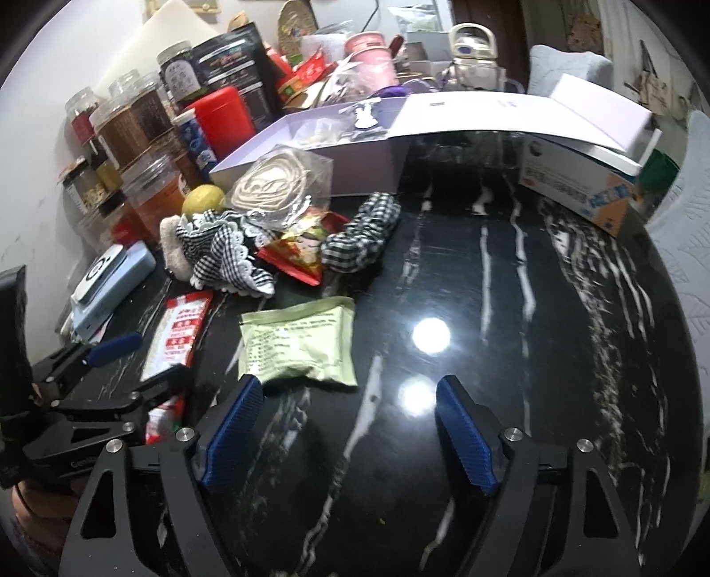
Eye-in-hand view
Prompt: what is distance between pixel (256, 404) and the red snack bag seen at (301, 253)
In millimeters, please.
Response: around 111 mm

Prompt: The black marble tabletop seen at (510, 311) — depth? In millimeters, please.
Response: around 147 mm

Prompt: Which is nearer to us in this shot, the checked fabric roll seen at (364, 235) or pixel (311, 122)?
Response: the checked fabric roll seen at (364, 235)

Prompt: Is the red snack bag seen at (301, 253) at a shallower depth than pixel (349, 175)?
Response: yes

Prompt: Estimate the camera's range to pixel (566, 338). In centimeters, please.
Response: around 12.6 cm

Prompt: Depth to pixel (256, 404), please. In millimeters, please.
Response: around 110 mm

